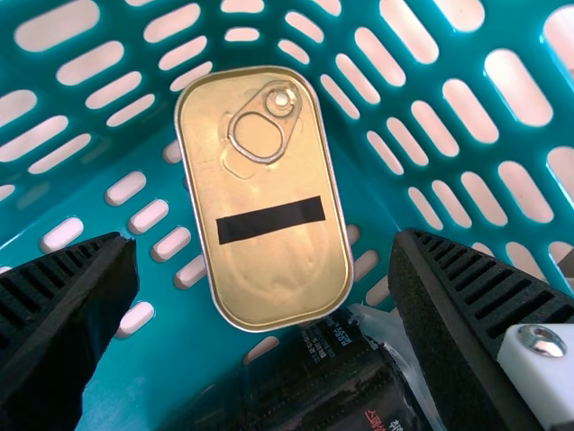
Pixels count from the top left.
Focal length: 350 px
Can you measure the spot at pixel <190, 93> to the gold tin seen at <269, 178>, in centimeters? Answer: 4.5 centimetres
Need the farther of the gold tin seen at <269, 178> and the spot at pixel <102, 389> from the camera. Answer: the spot at pixel <102, 389>
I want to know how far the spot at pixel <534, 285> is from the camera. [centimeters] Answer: 8.1 centimetres
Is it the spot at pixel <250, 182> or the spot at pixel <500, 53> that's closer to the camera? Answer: the spot at pixel <500, 53>
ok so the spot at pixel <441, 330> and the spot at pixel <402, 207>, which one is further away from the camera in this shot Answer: the spot at pixel <402, 207>
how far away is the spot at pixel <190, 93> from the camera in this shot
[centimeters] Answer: 13.4 centimetres
